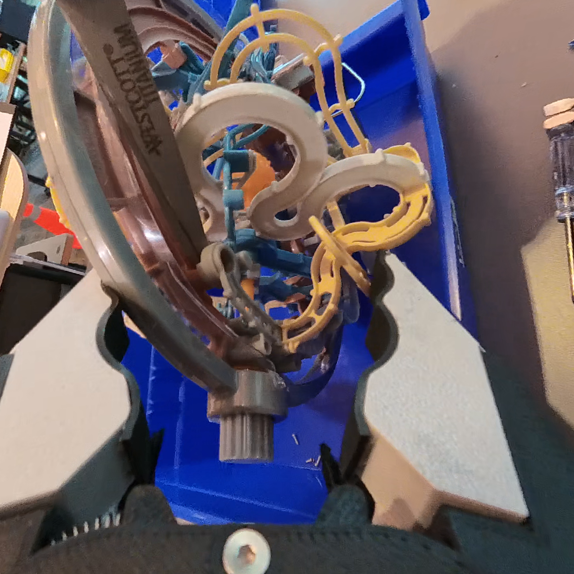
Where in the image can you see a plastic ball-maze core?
(252, 151)

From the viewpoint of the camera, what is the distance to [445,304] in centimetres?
22.1

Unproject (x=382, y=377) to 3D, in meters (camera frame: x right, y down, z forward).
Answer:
(0.019, 0.019, 0.082)

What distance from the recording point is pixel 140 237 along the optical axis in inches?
4.49

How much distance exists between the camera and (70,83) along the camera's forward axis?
10.1 cm

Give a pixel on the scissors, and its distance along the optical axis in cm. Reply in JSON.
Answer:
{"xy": [134, 92], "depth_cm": 10.3}

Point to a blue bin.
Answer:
(420,112)

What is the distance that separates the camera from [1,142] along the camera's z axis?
0.326 meters

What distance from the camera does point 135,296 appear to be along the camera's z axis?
10.4 centimetres

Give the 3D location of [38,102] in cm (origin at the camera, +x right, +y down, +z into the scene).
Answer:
(-6.9, -5.0, 9.8)

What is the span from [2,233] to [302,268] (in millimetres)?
317

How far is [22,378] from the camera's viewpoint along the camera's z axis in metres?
0.074

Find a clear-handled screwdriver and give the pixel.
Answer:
(565, 190)

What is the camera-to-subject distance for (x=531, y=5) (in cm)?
24.5

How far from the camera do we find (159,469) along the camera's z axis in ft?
0.726
